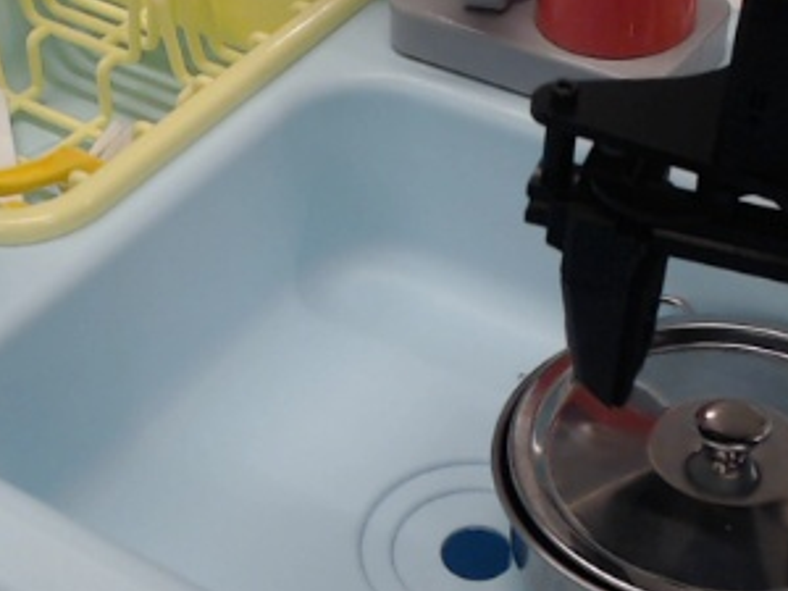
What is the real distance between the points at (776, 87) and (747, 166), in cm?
1.7
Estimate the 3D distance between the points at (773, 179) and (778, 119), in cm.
1.2
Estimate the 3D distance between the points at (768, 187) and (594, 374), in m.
0.061
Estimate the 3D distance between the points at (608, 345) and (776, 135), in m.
0.060
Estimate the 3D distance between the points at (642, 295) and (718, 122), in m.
0.042
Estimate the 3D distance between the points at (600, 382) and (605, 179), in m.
0.046
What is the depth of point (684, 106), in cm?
30.4
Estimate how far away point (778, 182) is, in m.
0.287
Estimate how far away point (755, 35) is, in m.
0.270
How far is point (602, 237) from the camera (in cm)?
30.7
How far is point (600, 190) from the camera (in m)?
0.308
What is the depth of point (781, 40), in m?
0.269
